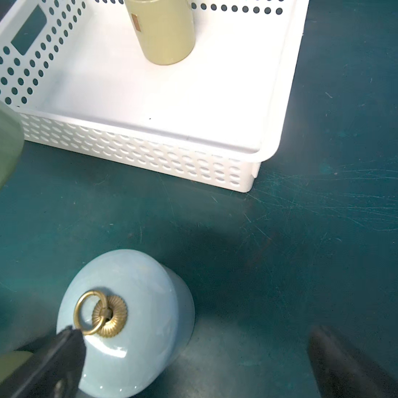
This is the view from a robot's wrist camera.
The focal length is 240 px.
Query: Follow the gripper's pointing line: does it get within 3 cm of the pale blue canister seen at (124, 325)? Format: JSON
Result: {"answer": false}
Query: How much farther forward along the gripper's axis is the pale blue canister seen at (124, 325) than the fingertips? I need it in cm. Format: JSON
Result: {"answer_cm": 4.1}
